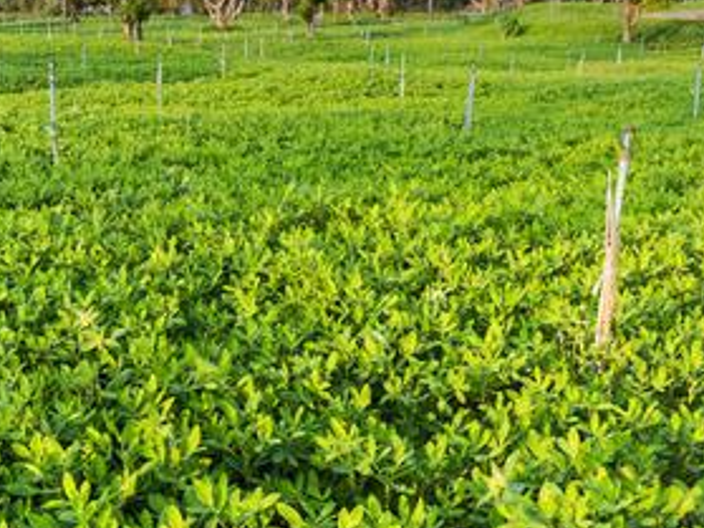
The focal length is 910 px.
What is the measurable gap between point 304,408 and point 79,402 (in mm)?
980

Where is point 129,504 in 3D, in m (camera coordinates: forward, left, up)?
(3.32, 0.84, -0.91)

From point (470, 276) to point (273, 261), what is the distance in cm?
135

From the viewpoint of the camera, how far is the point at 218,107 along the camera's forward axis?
1891 centimetres

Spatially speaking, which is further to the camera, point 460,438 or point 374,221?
point 374,221

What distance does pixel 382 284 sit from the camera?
5.95 meters

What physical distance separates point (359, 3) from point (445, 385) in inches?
3036

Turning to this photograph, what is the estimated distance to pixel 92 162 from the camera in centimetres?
1050

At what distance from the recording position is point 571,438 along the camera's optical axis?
3.51m

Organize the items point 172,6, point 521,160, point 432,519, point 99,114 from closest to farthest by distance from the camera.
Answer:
point 432,519 → point 521,160 → point 99,114 → point 172,6

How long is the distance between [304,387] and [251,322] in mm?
819

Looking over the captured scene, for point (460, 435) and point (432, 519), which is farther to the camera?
point (460, 435)

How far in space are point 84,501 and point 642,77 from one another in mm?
29071

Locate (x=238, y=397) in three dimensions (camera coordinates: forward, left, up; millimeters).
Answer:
(4083, 523, -611)

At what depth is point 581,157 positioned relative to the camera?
12639 millimetres

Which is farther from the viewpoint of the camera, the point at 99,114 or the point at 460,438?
the point at 99,114

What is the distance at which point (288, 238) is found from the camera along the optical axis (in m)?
6.67

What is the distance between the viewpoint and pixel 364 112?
17.6 meters

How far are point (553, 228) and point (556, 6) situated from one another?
190 ft

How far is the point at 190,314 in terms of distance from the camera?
5308mm

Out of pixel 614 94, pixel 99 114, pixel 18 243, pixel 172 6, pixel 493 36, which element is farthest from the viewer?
pixel 172 6

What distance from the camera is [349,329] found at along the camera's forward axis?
16.0ft

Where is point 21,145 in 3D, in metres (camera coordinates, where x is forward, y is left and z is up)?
(11.89, 4.48, 1.61)
